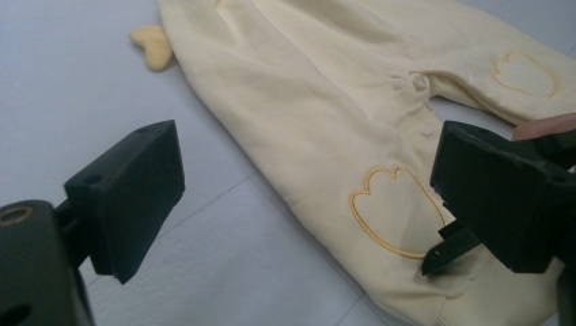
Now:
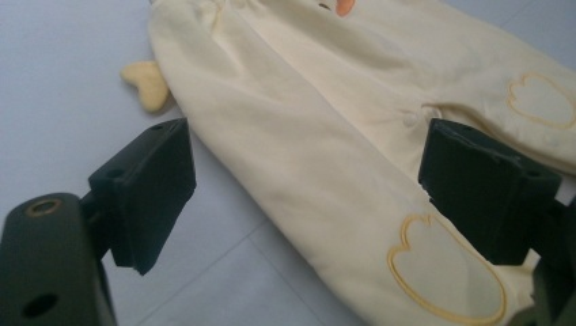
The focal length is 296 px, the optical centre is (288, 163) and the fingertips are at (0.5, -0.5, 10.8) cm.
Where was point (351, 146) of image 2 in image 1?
[332, 105]
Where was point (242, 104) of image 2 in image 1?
[239, 65]
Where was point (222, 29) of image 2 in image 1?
[225, 3]
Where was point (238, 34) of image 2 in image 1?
[240, 9]
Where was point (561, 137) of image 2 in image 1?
[540, 104]
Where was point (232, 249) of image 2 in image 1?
[235, 186]
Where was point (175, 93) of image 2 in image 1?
[178, 54]
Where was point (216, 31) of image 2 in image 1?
[220, 5]
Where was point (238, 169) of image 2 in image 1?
[229, 121]
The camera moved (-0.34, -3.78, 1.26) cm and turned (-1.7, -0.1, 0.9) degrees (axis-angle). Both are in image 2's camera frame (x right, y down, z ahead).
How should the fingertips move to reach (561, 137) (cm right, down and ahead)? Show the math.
In image 1: (540, 104)
Lens distortion: small
With the camera's turn undone = (540, 104) rotated by (1.7, 0.1, -0.9) degrees = (542, 91)
Parallax in y = 91 - 137 = -46 px
Pixels from centre = 91 - 163 = -72 px
Depth = (focal length * move down - pixels from centre * move ahead) / parallax = (296 * (-3.78) - (-72) * 1.26) / (-46) = (-1118.88 - (-90.72)) / (-46) = -1028.16 / (-46) = 22.4 cm
Right of the camera ~ 20.9 cm
Down from the camera ~ -1.9 cm
From the fingertips = (right, down, depth) - fingertips = (20.9, -1.9, 22.4) - (0.5, -0.5, 10.8) = (20.4, -1.4, 11.6) cm
If I closed now, would that point be between the fingertips? no
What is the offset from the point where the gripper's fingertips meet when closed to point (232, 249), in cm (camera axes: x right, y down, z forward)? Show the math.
In image 1: (235, 186)
Lens distortion: small
With the camera's turn undone = (235, 186) rotated by (1.7, 0.1, -0.9) degrees = (236, 178)
Parallax in y = 178 - 249 = -71 px
Pixels from centre = 178 - 163 = 15 px
Depth = (focal length * move down - pixels from centre * move ahead) / parallax = (296 * (-3.78) - 15 * 1.26) / (-71) = (-1118.88 - 18.9) / (-71) = -1137.78 / (-71) = 16.0 cm
Right of the camera = (x - centre x) * depth / focal length = (232 - 288) * 16.0 / 296 = -3.0 cm
Down from the camera = (y - centre y) * depth / focal length = (249 - 163) * 16.0 / 296 = 4.6 cm
From the fingertips = (right, down, depth) - fingertips = (-3.0, 4.6, 16.0) - (0.5, -0.5, 10.8) = (-3.5, 5.1, 5.2) cm
If I closed now, would that point be between the fingertips? no
